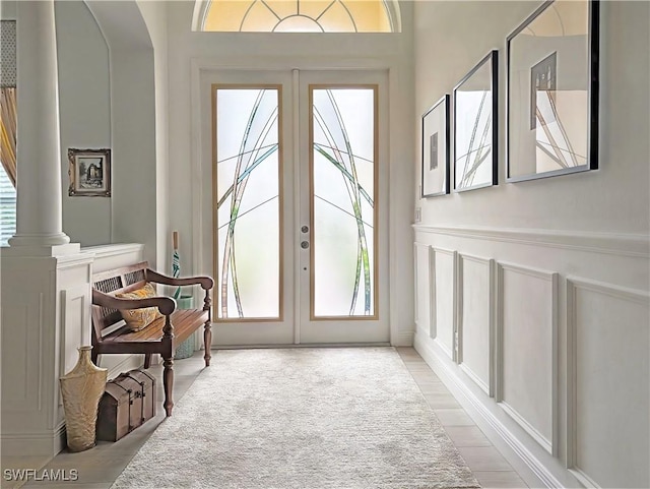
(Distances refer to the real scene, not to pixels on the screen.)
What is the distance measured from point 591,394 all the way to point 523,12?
1596 mm

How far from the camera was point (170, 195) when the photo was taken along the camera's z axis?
474 cm

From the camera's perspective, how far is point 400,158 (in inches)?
191

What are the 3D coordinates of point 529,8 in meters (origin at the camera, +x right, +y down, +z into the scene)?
(0.85, -0.98, 2.37)

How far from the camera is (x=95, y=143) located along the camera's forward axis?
4.32 meters

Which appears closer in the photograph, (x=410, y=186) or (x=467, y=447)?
(x=467, y=447)

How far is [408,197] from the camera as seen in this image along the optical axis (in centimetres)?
487

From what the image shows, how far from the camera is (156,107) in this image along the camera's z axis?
4379mm

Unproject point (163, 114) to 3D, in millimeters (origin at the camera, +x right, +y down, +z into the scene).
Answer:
(-1297, -1041, 4562)

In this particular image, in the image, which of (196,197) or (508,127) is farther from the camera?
(196,197)

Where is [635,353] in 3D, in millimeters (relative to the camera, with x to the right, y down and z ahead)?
(872, 305, 1601)

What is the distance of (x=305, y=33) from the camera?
188 inches

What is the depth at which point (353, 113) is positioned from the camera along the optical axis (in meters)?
4.87

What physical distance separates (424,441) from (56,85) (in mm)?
2462

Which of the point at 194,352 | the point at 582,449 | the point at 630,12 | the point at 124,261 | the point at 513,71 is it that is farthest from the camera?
the point at 194,352

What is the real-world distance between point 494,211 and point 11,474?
2.48 m

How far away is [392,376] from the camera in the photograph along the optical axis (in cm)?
389

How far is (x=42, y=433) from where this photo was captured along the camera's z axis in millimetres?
2629

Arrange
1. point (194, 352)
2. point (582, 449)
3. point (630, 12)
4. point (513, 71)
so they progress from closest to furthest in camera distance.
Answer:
point (630, 12) < point (582, 449) < point (513, 71) < point (194, 352)

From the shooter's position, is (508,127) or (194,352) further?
(194,352)

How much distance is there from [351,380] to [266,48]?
2.81m

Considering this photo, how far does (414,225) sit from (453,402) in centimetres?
171

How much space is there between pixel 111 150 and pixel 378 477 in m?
3.17
